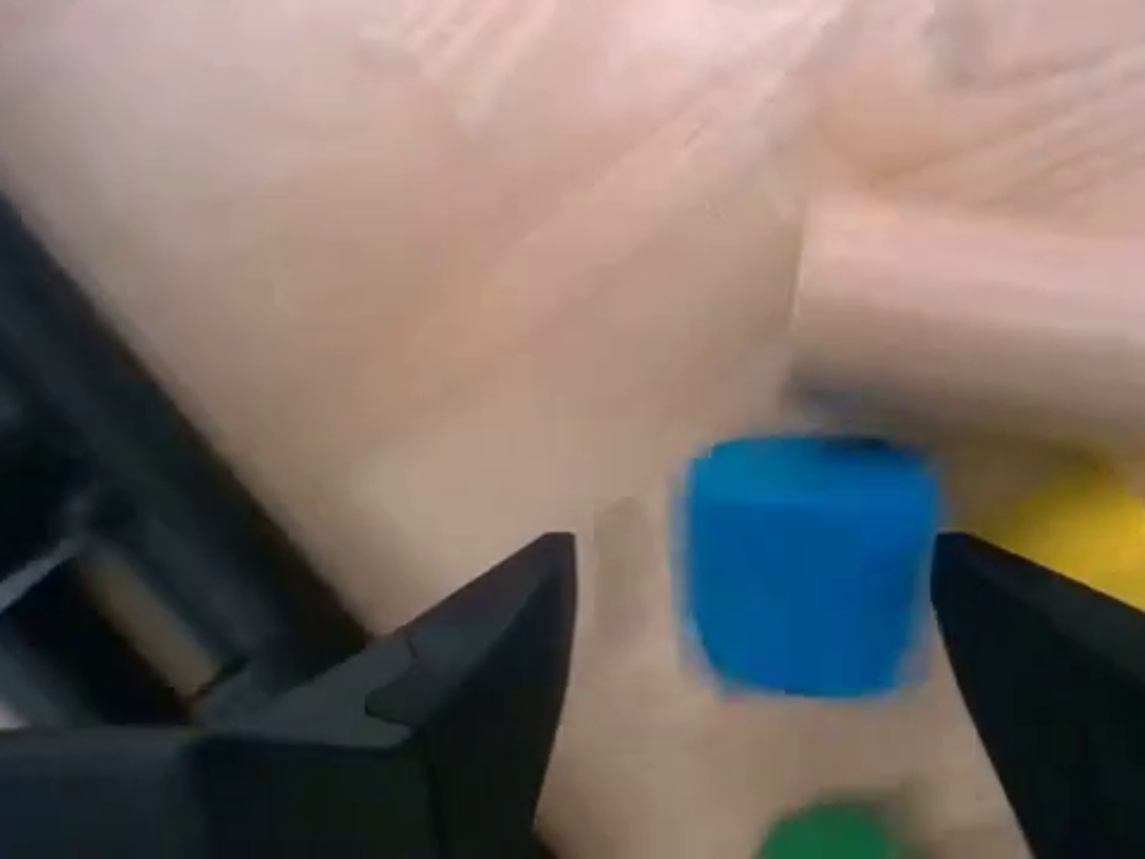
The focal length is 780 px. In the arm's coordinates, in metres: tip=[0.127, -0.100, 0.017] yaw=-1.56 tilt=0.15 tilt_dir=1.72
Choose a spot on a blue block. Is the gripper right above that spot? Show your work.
Blue block: pixel (809, 566)
Where the gripper would land: (748, 571)
Offset right in the image ≈ 0.008 m
Offset up in the image ≈ 0.004 m
Image right, in the arm's axes = (cos(yaw), sin(yaw)) = (cos(-1.56), sin(-1.56)) = (0.011, -1.000)
Image up, in the arm's axes = (-sin(yaw), cos(yaw)) = (1.000, 0.011)
Move = offset right × image right + offset up × image up = 0.008 × (0.011, -1.000) + 0.004 × (1.000, 0.011) = (0.004, -0.008) m
Goal = tip + move = (0.127, -0.100) + (0.004, -0.008) = (0.131, -0.108) m
Length of the move = √(0.004² + (-0.008)²) = 0.009 m
Lined up (within 0.02 m)? 0.009 < 0.02, so yes
